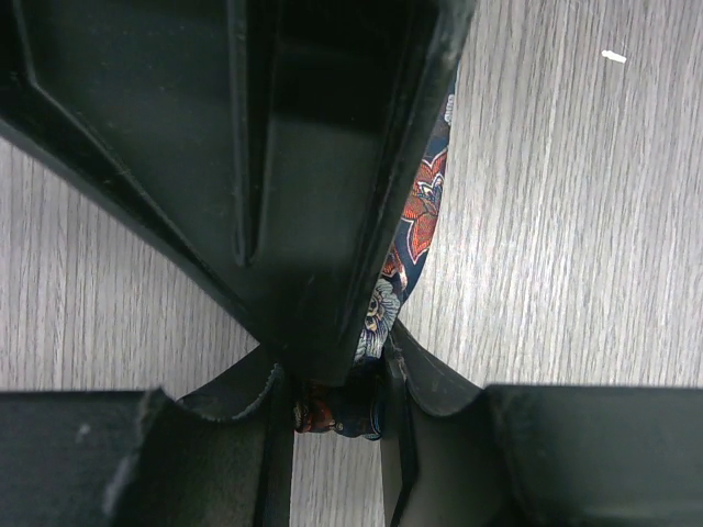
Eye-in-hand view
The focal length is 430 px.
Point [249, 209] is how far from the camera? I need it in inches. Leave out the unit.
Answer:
2.7
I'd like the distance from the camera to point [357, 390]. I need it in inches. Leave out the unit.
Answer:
4.6
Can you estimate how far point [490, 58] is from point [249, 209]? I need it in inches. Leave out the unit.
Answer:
4.7
